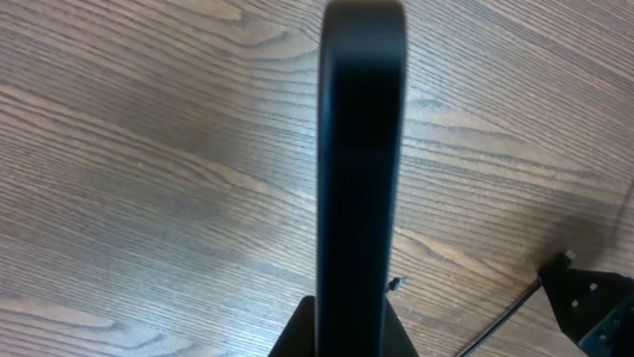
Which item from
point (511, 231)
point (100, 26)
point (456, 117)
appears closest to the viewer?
point (100, 26)

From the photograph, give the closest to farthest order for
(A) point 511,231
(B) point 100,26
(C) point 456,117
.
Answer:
(B) point 100,26, (C) point 456,117, (A) point 511,231

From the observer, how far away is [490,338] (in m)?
0.394

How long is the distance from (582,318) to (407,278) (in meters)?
0.143

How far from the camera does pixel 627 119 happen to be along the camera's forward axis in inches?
14.66

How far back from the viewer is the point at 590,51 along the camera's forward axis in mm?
356

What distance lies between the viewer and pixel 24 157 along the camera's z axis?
0.311 metres

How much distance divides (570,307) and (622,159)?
0.556 ft

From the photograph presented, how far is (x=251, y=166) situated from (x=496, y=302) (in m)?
0.280

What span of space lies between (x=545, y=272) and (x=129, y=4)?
1.461ft

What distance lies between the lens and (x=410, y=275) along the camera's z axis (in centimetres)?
37.0

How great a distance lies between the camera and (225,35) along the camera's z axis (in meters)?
0.314

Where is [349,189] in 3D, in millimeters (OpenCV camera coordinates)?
(4, 1, 52)

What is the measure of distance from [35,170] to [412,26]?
332 millimetres

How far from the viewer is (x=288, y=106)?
330 millimetres

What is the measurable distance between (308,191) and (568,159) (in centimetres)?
25.8

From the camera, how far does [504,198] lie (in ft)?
1.211

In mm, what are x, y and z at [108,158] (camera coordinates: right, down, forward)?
(-169, -16, 319)

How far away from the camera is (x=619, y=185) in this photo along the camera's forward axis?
1.257 feet

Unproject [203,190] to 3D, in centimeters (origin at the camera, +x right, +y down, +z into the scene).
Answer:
(-9.6, 1.0, 33.2)

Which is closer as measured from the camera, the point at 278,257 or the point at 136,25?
the point at 136,25

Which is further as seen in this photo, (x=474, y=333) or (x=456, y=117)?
(x=474, y=333)

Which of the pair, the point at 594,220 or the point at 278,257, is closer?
the point at 278,257
